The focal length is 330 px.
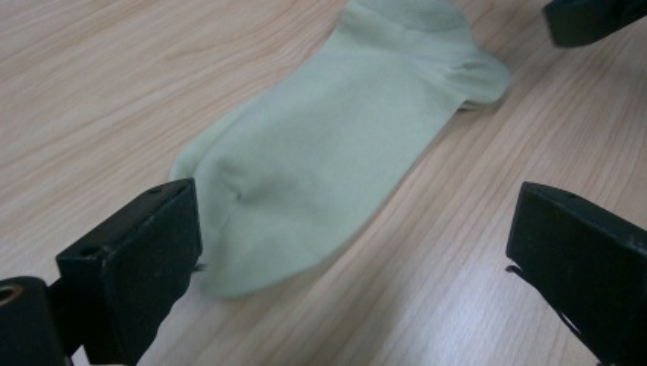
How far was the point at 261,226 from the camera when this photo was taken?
123mm

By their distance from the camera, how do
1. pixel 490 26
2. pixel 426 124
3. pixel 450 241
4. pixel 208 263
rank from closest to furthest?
1. pixel 208 263
2. pixel 450 241
3. pixel 426 124
4. pixel 490 26

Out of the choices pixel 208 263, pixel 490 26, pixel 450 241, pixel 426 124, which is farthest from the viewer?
pixel 490 26

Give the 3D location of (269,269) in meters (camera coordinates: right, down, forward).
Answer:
(-0.021, 0.033, 0.127)

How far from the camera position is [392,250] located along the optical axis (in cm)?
13.7

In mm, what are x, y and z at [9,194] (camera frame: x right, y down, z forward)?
(-124, 4, 130)

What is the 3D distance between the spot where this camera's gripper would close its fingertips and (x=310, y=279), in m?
0.036

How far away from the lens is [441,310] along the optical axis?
0.128 metres

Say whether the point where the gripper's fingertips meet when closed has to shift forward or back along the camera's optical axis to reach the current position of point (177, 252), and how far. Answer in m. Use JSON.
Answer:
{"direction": "back", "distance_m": 0.035}

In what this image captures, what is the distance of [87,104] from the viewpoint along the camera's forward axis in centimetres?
15.3

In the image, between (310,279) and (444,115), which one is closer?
(310,279)

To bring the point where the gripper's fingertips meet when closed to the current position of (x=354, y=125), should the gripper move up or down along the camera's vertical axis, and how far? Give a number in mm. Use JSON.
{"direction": "up", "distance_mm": 35}

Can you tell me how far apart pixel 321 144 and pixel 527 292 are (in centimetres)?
10.6

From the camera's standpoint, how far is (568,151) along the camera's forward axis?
17.2 centimetres

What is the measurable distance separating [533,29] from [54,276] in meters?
0.289

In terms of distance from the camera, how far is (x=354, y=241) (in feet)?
0.449

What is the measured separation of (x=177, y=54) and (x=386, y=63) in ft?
0.361

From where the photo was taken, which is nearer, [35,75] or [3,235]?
[3,235]

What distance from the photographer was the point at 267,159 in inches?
4.98

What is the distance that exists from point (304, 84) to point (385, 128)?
0.044 meters

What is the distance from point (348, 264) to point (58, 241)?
111 millimetres

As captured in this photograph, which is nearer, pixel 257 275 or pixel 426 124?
pixel 257 275

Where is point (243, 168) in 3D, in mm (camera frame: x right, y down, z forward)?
(-29, -5, 120)

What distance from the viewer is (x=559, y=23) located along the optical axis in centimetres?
12.5

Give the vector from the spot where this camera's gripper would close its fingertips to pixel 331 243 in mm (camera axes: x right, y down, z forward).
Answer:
(-6, 17, 22)

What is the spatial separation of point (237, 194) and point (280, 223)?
2.1 cm

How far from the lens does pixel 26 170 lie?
0.445ft
